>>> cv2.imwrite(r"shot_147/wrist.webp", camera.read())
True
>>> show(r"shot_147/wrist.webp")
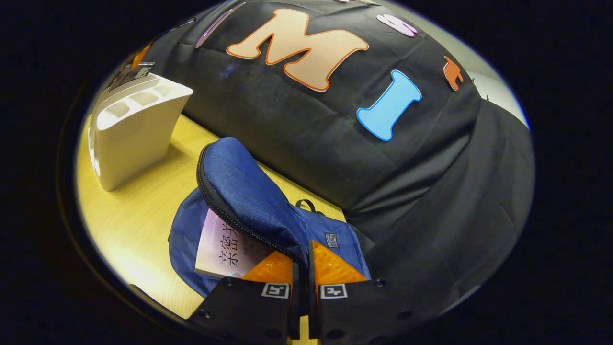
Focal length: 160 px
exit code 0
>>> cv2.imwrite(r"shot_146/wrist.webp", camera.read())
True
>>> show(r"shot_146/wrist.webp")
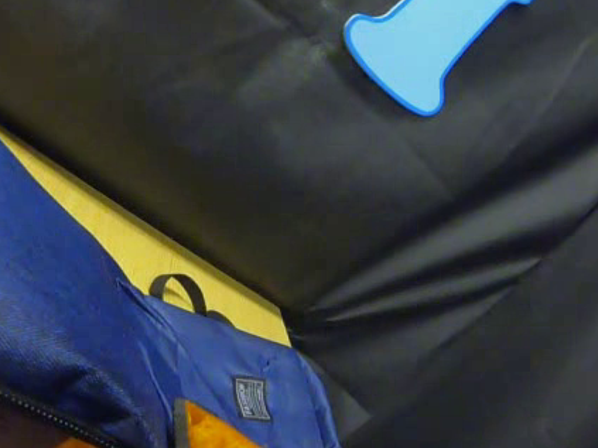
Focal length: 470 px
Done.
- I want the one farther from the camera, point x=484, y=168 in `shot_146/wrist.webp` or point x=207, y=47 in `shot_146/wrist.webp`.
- point x=484, y=168 in `shot_146/wrist.webp`
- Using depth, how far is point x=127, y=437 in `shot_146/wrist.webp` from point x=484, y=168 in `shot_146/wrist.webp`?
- approximately 59.3 centimetres
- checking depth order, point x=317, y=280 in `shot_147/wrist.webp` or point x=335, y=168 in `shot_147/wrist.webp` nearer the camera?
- point x=317, y=280 in `shot_147/wrist.webp`
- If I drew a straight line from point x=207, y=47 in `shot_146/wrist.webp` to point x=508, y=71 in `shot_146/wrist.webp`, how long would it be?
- approximately 38.6 centimetres
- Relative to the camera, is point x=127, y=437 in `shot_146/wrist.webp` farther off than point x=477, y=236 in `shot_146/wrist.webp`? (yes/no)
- no
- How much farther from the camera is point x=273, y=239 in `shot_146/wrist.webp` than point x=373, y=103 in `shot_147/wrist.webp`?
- 16.9 centimetres
